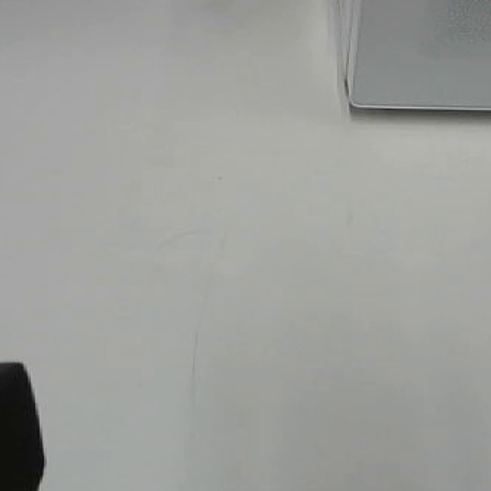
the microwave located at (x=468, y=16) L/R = right
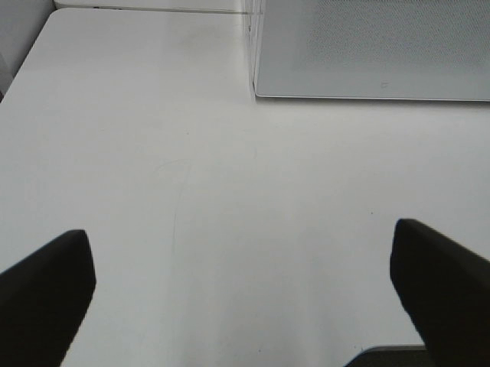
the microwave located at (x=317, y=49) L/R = right
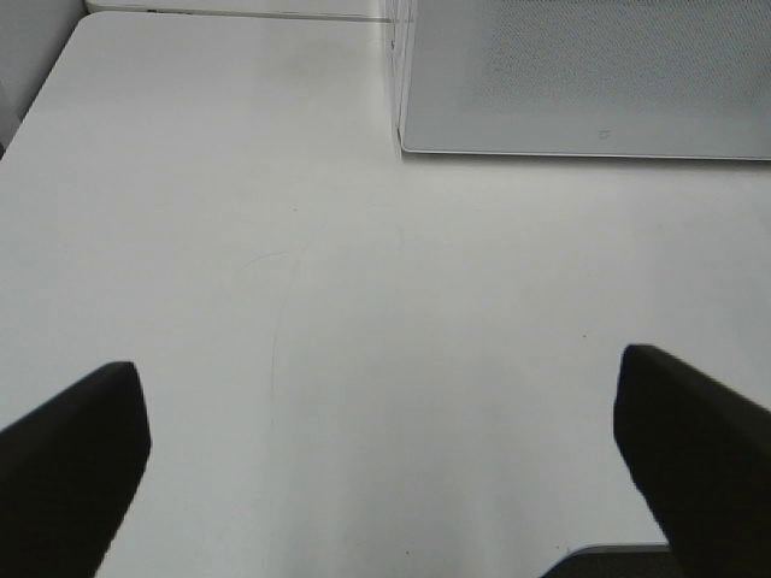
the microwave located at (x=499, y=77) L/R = right
